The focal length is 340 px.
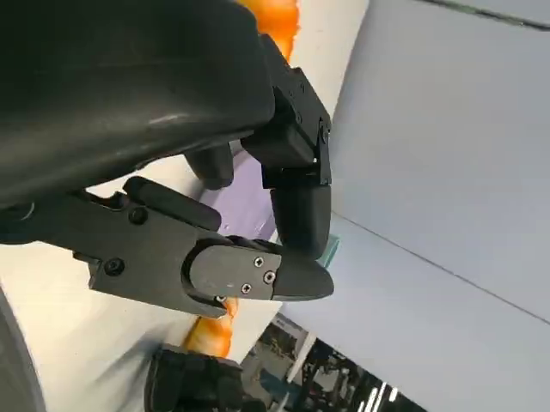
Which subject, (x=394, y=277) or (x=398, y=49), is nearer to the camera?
(x=398, y=49)

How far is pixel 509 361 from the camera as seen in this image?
0.61 metres

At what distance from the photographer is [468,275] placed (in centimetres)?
59.1

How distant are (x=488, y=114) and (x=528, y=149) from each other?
0.242ft

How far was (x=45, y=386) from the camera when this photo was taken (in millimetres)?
241

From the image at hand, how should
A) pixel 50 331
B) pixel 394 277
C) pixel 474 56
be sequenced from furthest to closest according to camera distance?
pixel 394 277 > pixel 474 56 > pixel 50 331

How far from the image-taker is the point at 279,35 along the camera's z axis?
236 mm

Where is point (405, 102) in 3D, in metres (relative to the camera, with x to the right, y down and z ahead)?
(0.195, -0.164, 0.525)

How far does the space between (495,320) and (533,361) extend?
94mm

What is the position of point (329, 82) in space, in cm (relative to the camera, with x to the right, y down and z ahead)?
(7.2, -18.1, 48.9)

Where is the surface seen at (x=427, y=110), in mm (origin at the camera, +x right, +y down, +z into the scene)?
(225, -149, 514)

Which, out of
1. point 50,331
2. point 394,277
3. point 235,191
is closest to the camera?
point 50,331

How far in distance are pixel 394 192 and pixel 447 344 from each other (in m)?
0.33

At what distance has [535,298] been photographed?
1.798 feet

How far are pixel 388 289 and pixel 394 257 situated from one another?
79 mm

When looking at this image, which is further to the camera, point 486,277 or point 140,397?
point 486,277

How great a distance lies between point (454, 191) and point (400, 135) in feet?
0.41

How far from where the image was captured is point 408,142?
0.55 meters

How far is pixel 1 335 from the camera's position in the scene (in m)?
0.20

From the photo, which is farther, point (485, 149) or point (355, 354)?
point (355, 354)

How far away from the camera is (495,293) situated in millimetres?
580

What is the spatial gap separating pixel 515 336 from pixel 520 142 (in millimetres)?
349

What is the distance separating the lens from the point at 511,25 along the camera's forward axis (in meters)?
0.42
